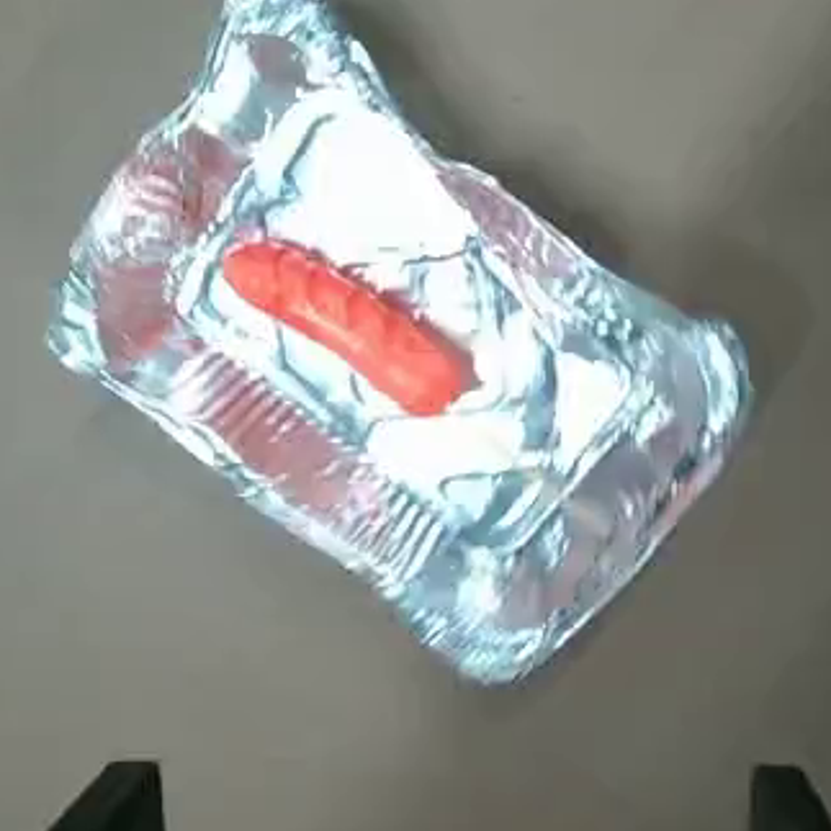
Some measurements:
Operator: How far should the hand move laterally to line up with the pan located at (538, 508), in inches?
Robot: Should be 0.5 in to the right.
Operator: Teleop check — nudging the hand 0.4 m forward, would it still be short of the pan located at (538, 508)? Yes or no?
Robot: no
